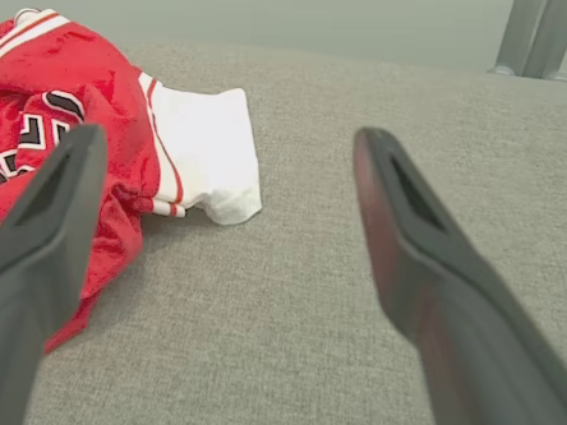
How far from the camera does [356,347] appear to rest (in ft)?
0.88

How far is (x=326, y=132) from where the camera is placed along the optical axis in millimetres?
382

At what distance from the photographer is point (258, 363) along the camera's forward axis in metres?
0.26

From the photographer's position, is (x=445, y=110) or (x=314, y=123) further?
(x=445, y=110)

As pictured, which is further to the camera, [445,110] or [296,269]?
[445,110]

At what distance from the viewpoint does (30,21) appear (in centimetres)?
34.9

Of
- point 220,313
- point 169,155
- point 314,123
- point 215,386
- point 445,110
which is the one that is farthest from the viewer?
point 445,110

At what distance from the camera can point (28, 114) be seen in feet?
0.99

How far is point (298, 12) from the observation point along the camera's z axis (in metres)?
0.76

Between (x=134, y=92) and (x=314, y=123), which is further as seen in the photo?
(x=314, y=123)

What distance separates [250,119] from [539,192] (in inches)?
6.58

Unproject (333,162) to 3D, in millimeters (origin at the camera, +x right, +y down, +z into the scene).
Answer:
(28, -29, 358)

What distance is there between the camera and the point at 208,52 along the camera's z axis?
18.38 inches

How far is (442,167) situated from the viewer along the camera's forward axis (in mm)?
363

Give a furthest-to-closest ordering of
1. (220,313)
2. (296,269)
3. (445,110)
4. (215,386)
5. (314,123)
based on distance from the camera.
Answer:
(445,110)
(314,123)
(296,269)
(220,313)
(215,386)

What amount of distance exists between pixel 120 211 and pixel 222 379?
0.250 ft

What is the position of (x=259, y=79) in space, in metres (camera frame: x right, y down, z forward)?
(-0.016, -0.094, 0.433)

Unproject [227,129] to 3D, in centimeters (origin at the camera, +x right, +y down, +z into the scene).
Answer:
(-3.2, -4.8, 35.8)

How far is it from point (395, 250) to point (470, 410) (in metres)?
0.02

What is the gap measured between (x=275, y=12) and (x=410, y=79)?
36.2cm

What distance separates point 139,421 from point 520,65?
2.296ft

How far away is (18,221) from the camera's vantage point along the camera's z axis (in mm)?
80

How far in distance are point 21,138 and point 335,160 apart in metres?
0.17
